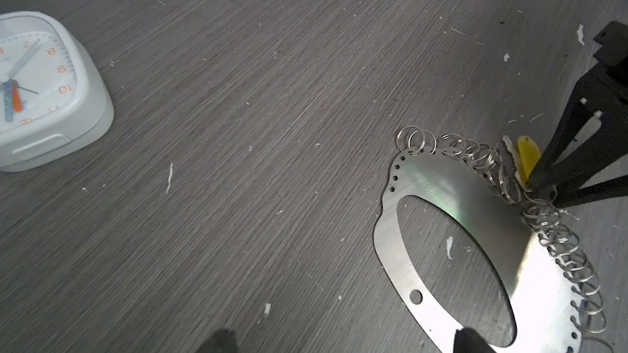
If the two vertical halves of the frame changed places, would the yellow tag at (528, 157) be found to the right of the centre line?
A: no
B: yes
A
Which side of the photo, top or bottom, should a crop start from so that the yellow tag at (528, 157) disappears before the white clock at (3, 88)?
A: bottom
B: top
A
The arm must reach the yellow tag at (528, 157), starting from the white clock at (3, 88); which direction across the image is that, right or left?
A: right
B: left
A
